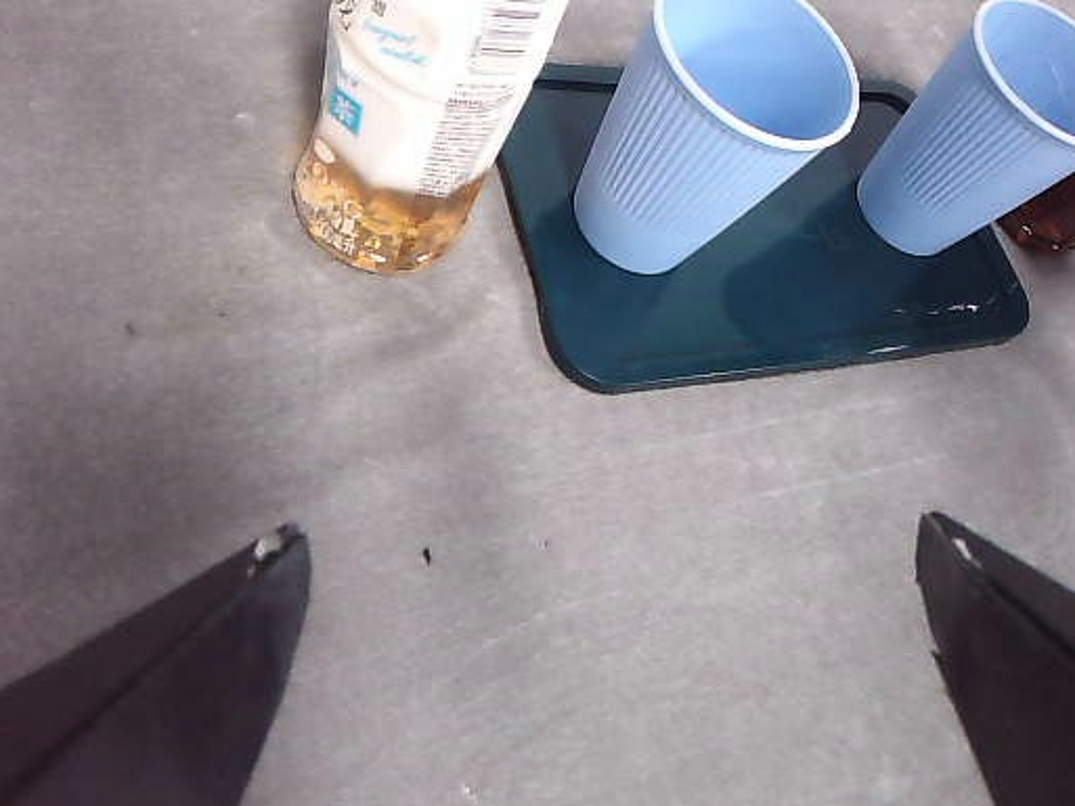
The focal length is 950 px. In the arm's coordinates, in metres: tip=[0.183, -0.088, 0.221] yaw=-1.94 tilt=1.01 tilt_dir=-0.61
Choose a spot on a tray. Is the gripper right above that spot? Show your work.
Tray: pixel (770, 306)
Going straight down, the gripper lands at: (375, 791)
Gap right in the image ≈ 0.144 m
Gap up in the image ≈ 0.199 m
Image right, in the arm's axes = (cos(yaw), sin(yaw)) = (cos(-1.94), sin(-1.94)) = (-0.361, -0.933)
Image up, in the arm's axes = (-sin(yaw), cos(yaw)) = (0.933, -0.361)
Move = gap right · image right + gap up · image up = 0.144 · (-0.361, -0.933) + 0.199 · (0.933, -0.361) = (0.134, -0.206) m
New position = tip + move = (0.183, -0.088) + (0.134, -0.206) = (0.317, -0.294) m
Distance to move = √(0.134² + (-0.206)²) = 0.246 m
Lined up (within 0.02 m)? 0.246 ≥ 0.02, so no
